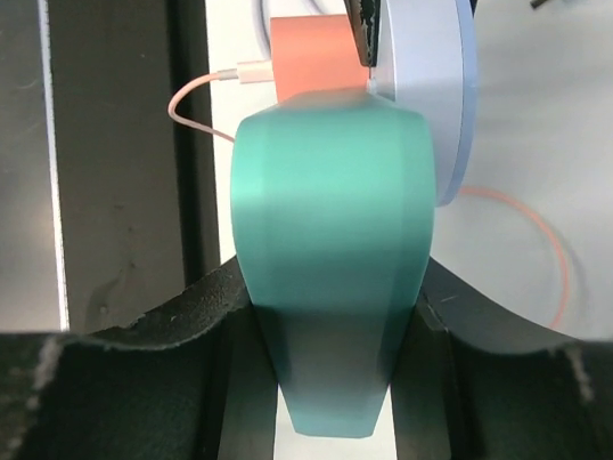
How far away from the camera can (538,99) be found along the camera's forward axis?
0.30m

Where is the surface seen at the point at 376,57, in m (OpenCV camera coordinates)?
(0.028, -0.069, 0.179)

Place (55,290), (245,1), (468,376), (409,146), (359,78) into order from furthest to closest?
(55,290) > (245,1) > (359,78) > (409,146) > (468,376)

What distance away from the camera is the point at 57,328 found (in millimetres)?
427

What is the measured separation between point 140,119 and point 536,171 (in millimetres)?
319

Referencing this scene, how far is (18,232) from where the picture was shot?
0.45m

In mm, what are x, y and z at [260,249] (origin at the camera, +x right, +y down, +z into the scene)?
(-8, 3, 87)

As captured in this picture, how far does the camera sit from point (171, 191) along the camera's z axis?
1.290 feet

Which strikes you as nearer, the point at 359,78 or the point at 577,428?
the point at 577,428

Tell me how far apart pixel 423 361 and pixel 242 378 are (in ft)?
0.11

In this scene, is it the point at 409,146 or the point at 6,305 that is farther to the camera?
the point at 6,305

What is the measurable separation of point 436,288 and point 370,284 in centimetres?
1.9

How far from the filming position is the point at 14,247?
0.45 meters

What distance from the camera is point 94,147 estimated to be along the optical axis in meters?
0.42

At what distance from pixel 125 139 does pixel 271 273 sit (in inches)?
14.22

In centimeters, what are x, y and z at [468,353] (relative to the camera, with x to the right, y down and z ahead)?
(2.2, 1.6, 6.0)

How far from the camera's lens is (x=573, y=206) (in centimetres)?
29.4

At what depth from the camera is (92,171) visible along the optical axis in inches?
16.49

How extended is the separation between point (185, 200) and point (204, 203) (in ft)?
0.06

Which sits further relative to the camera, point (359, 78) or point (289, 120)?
point (359, 78)

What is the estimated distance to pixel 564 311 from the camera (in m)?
0.29

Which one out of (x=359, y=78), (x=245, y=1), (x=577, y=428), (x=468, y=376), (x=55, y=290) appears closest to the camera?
(x=577, y=428)
